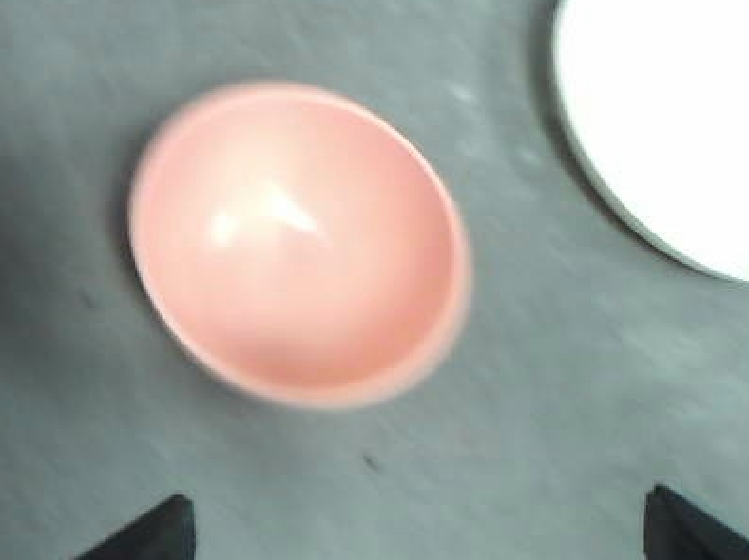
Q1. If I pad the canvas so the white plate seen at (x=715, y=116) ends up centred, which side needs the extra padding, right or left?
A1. right

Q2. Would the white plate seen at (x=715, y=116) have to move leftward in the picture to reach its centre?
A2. yes

